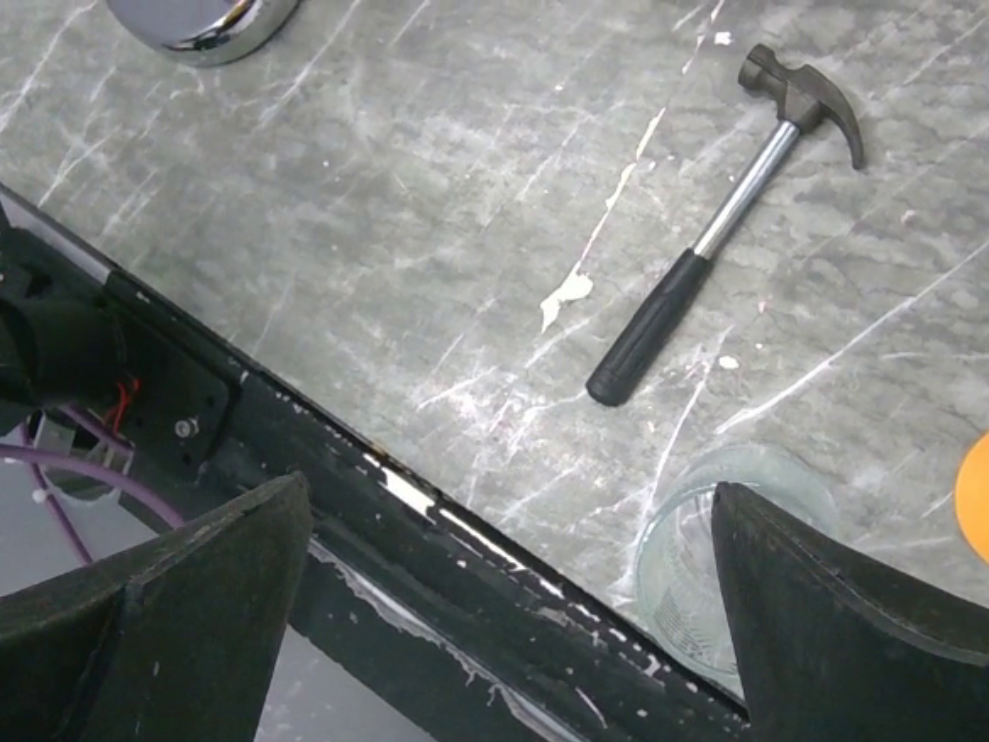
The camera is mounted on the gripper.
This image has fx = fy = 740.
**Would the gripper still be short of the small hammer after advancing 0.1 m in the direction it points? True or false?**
true

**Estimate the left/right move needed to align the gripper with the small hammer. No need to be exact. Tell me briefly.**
Close to 0.12 m right.

